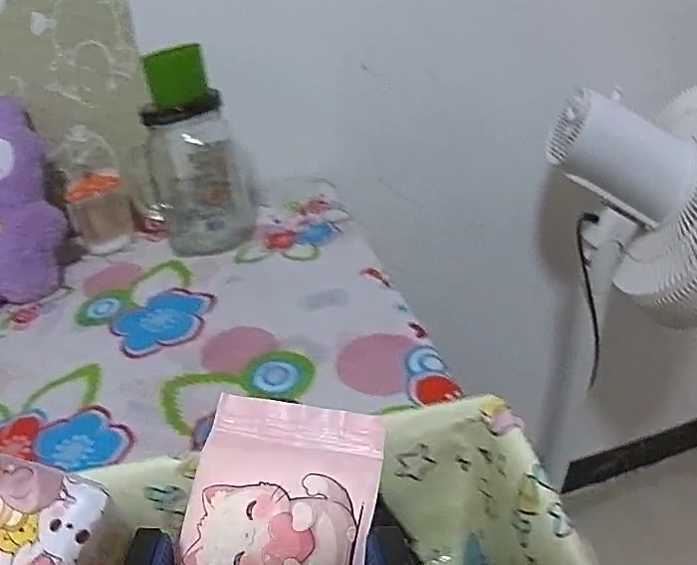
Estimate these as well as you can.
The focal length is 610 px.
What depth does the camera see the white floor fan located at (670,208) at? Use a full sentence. The white floor fan located at (670,208) lies at roughly 59.8cm from the camera.
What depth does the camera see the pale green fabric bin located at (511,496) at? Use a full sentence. The pale green fabric bin located at (511,496) lies at roughly 18.0cm from the camera.
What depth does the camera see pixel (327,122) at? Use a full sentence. Pixel (327,122) lies at roughly 67.7cm from the camera.
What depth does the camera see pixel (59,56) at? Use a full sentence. Pixel (59,56) lies at roughly 56.4cm from the camera.
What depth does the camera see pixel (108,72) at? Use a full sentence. Pixel (108,72) lies at roughly 58.8cm from the camera.
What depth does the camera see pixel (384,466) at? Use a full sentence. Pixel (384,466) lies at roughly 20.2cm from the camera.
